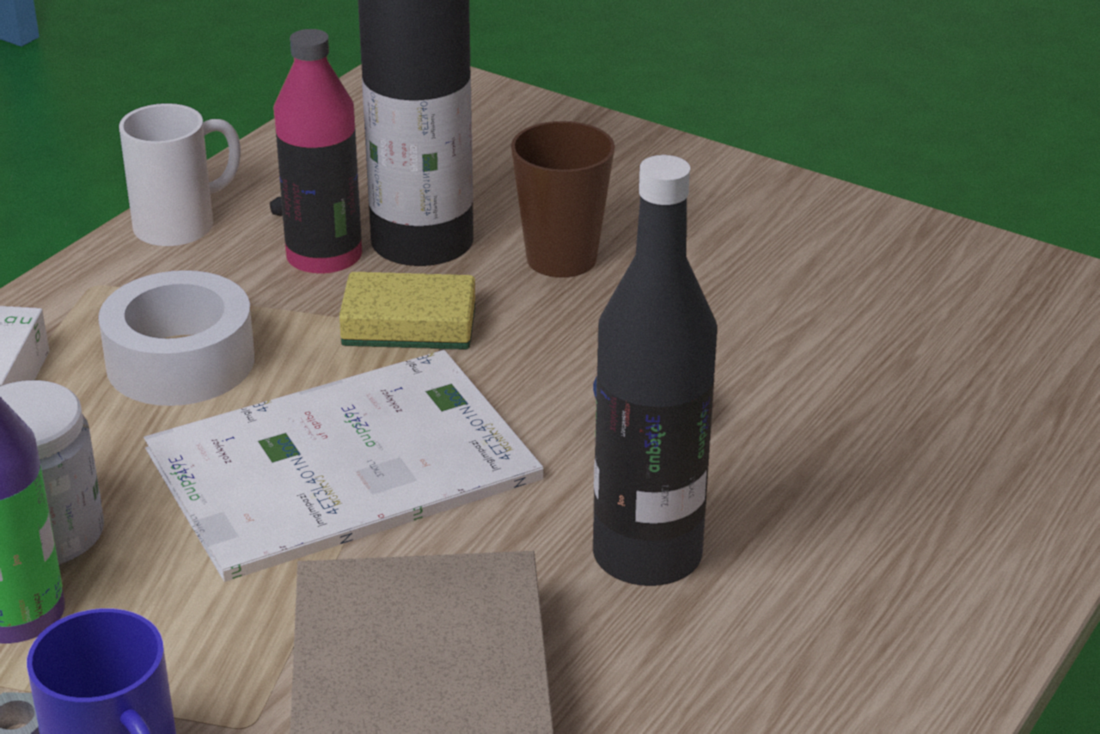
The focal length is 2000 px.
Which of the point at column 433, row 334 and the bottle located at column 654, row 397 is the camera farther from? Return JSON.
Answer:
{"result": "point at column 433, row 334"}
So how far away from us is the book located at column 339, row 463 in this picture in meters? Return JSON.
Answer:
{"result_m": 1.43}
Can you tell me whether the point at column 141, row 692 or the point at column 88, row 405 is closer to the camera? Return JSON.
Answer:
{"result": "point at column 141, row 692"}
Distance, the mug located at column 172, row 172 to the book located at column 339, row 463 in meters? Return JSON.
Answer:
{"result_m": 0.36}
Where along the depth axis is the point at column 230, row 381, counting from the camera in meters? Return JSON.
Answer:
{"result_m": 1.52}
3 m — is the mug located at column 172, row 172 closer than that to the camera? Return JSON.
Answer:
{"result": true}
